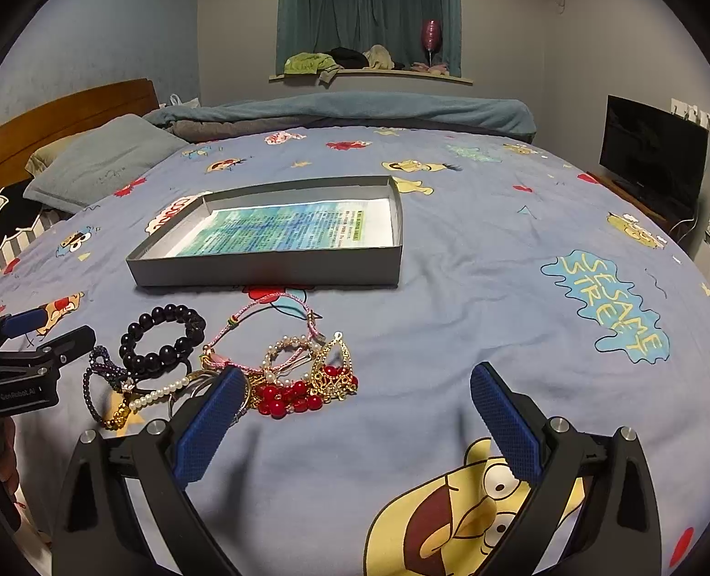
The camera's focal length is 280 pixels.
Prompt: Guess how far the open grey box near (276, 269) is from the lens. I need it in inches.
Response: Its depth is about 8.9 in.

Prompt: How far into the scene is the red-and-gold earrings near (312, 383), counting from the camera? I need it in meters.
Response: Depth: 0.151 m.

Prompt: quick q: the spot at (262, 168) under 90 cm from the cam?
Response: Yes

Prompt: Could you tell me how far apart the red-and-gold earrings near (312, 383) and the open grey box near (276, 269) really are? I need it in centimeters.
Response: They're about 11.0 cm apart.

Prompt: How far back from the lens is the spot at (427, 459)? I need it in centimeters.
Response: Depth: 11.3 cm.

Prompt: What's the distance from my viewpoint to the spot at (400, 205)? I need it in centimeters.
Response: It's 27.4 cm away.

